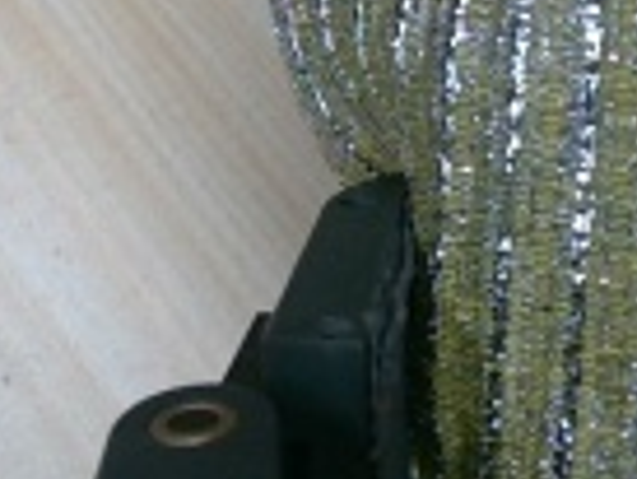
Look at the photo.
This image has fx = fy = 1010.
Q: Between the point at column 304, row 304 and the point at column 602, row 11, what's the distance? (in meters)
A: 0.033 m.
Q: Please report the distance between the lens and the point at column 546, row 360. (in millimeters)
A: 82 mm.
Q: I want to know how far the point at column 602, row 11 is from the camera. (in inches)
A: 3.1 in.
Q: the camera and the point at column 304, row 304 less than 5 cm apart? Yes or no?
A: No.
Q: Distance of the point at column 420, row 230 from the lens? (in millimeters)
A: 88 mm.
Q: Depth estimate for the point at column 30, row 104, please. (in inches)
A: 7.2 in.
